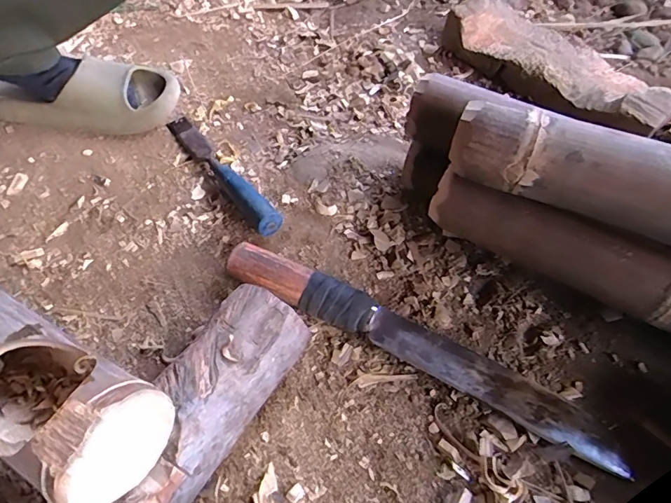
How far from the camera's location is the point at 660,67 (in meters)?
0.601

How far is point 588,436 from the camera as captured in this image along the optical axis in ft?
1.098

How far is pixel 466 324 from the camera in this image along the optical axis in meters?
0.398

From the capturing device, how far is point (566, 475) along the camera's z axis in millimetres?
316

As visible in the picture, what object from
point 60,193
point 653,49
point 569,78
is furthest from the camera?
point 653,49

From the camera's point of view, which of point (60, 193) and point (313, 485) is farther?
point (60, 193)

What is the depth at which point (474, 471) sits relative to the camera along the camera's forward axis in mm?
324

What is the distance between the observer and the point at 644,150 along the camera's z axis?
28.2cm

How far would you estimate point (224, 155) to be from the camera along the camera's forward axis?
1.681 feet

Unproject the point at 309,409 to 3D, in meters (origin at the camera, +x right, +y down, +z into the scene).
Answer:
(-0.020, 0.124, 0.352)

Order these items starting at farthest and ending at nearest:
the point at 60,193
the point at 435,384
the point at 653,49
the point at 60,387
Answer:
1. the point at 653,49
2. the point at 60,193
3. the point at 435,384
4. the point at 60,387

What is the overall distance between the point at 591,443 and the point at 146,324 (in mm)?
367

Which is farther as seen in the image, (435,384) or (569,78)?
(569,78)

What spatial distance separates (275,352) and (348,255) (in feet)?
0.452

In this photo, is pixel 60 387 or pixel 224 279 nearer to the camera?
pixel 60 387

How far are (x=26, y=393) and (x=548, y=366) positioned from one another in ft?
1.276

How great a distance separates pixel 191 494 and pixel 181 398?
6.1 cm

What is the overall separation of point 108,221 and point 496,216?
373mm

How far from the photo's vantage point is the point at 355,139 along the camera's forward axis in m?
0.520

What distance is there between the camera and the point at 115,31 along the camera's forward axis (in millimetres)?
683

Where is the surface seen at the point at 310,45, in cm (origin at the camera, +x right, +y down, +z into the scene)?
(-3.5, -29.5, 64.5)

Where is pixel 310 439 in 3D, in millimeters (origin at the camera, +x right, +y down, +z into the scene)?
(-18, 142, 339)

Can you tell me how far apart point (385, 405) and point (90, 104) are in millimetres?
452
